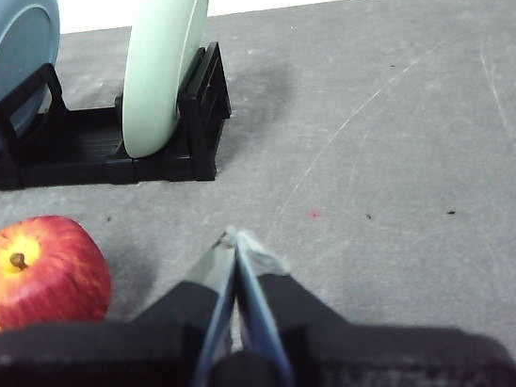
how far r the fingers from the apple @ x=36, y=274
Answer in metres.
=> The apple @ x=36, y=274 is 0.132 metres away.
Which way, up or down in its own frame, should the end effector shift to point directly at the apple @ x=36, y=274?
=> It's down.
